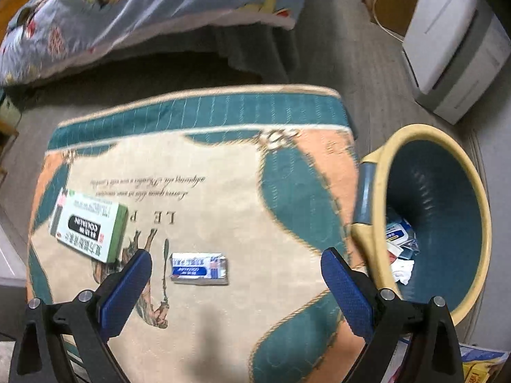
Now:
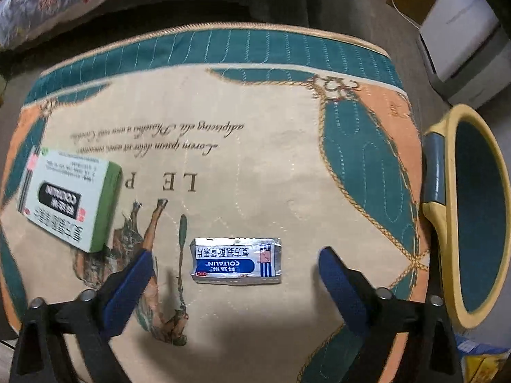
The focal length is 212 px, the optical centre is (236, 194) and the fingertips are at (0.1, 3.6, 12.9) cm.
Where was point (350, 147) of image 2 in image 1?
[284, 186]
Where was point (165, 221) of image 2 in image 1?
[156, 243]
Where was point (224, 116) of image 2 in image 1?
[192, 171]
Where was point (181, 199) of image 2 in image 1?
[165, 229]
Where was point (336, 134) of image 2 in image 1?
[273, 177]
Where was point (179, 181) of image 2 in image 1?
[164, 217]
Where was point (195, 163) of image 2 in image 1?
[174, 205]
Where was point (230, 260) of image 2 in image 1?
[193, 267]
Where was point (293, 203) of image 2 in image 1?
[237, 230]
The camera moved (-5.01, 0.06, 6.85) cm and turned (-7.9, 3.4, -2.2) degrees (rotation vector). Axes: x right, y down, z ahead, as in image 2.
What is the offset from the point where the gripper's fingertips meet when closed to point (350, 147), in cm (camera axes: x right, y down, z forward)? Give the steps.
Match in image 1: (284, 186)
Lens distortion: too large to triangulate
Depth ≈ 14.0 cm
Right of the camera ≈ 8.6 cm
Down from the camera ≈ -3.6 cm
Offset = (right, down, depth) - fingertips = (8.6, -3.6, 14.0) - (0.1, 3.6, 12.9) = (8.5, -7.2, 1.1) cm
Between the fingers? no
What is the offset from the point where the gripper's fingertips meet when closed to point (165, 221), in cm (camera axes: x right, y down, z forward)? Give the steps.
Match in image 1: (156, 243)
Lens distortion: too large to triangulate
Depth ≈ 14.0 cm
Right of the camera ≈ -4.9 cm
Down from the camera ≈ 1.9 cm
Offset = (right, down, depth) - fingertips = (-4.9, 1.9, 14.0) - (0.1, 3.6, 12.9) = (-5.0, -1.7, 1.1) cm
Between the fingers? no
